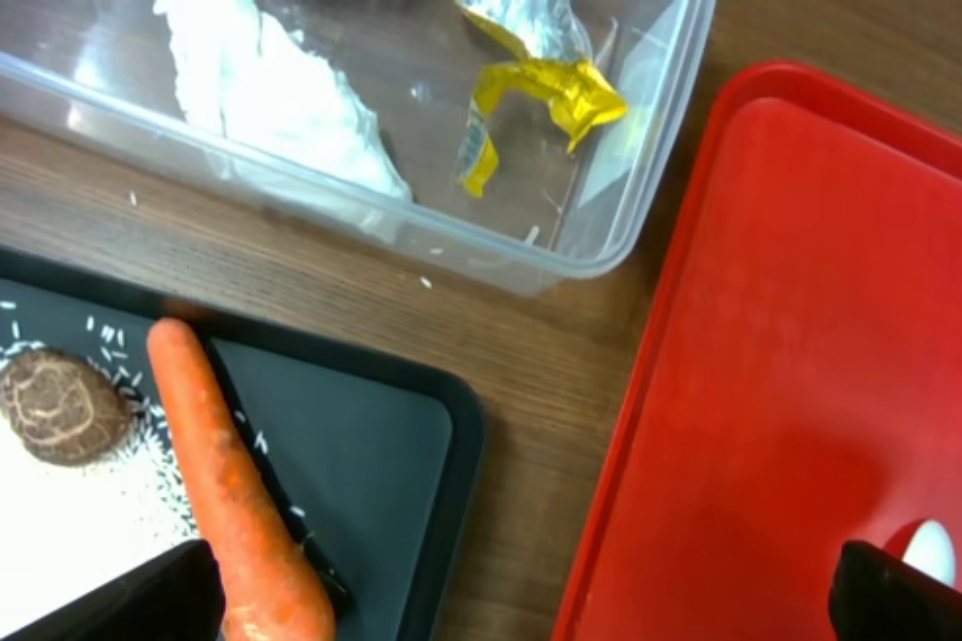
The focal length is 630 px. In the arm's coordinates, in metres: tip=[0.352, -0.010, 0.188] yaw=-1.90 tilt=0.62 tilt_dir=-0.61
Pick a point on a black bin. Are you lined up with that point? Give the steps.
Black bin: pixel (395, 467)
Going straight down, the gripper lands at: (443, 482)
Gap right in the picture: about -0.021 m
Gap up in the picture: about 0.006 m
Picture right, in the arm's axes = (cos(yaw), sin(yaw)) = (cos(-1.90), sin(-1.90)) = (-0.323, -0.946)
Picture up, in the arm's axes = (-sin(yaw), cos(yaw)) = (0.946, -0.323)
Move = gap right * picture right + gap up * picture up = -0.021 * (-0.323, -0.946) + 0.006 * (0.946, -0.323) = (0.012, 0.018) m
Target = tip + move = (0.352, -0.010) + (0.012, 0.018) = (0.364, 0.008) m
Length of the move = sqrt(0.012^2 + 0.018^2) = 0.022 m
Lined up (within 0.02 m)? 0.022 >= 0.02, so no
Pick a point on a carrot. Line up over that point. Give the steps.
Carrot: pixel (241, 525)
Going straight down, the gripper lands at: (443, 482)
Gap right in the picture: about -0.078 m
Gap up in the picture: about -0.015 m
Picture right, in the arm's axes = (cos(yaw), sin(yaw)) = (cos(-1.90), sin(-1.90)) = (-0.323, -0.946)
Picture up, in the arm's axes = (-sin(yaw), cos(yaw)) = (0.946, -0.323)
Move = gap right * picture right + gap up * picture up = -0.078 * (-0.323, -0.946) + (-0.015) * (0.946, -0.323) = (0.011, 0.079) m
Target = tip + move = (0.352, -0.010) + (0.011, 0.079) = (0.363, 0.069) m
Length of the move = sqrt(0.011^2 + 0.079^2) = 0.080 m
Already lined up (within 0.02 m)? 0.080 >= 0.02, so no
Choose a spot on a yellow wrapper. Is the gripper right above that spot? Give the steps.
Yellow wrapper: pixel (574, 96)
Going straight down, the gripper lands at: (443, 482)
Gap right in the picture: about 0.050 m
Gap up in the picture: about 0.172 m
Picture right, in the arm's axes = (cos(yaw), sin(yaw)) = (cos(-1.90), sin(-1.90)) = (-0.323, -0.946)
Picture up, in the arm's axes = (-sin(yaw), cos(yaw)) = (0.946, -0.323)
Move = gap right * picture right + gap up * picture up = 0.050 * (-0.323, -0.946) + 0.172 * (0.946, -0.323) = (0.147, -0.103) m
Target = tip + move = (0.352, -0.010) + (0.147, -0.103) = (0.499, -0.113) m
Length of the move = sqrt(0.147^2 + (-0.103)^2) = 0.179 m
Lined up (within 0.02 m)? 0.179 >= 0.02, so no
